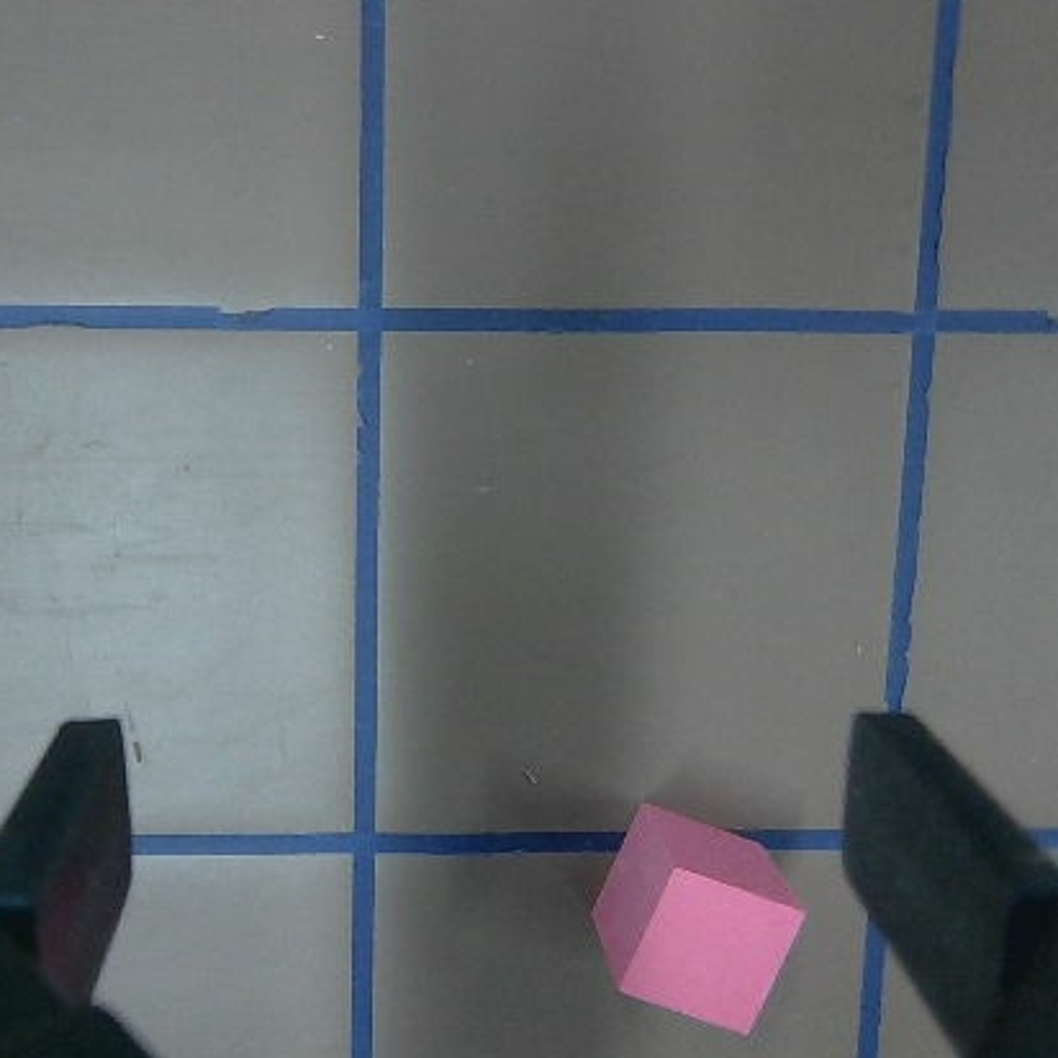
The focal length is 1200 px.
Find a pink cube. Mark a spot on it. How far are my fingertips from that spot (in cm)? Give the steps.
Where the fingertips would meet: pixel (483, 741), depth: about 15.9 cm
Pink cube: pixel (699, 918), depth: about 48.7 cm
Ahead = object depth - fingertip depth = 48.7 - 15.9 = 32.8 cm
Right of the fingertips: about 11.1 cm
Down from the fingertips: about 15.1 cm
Straight-line distance = sqrt(ahead^2 + right^2 + down^2) = sqrt(32.8^2 + 11.1^2 + 15.1^2) = 37.8 cm
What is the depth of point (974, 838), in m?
0.11
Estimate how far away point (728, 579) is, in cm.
52.9
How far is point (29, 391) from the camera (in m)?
0.51
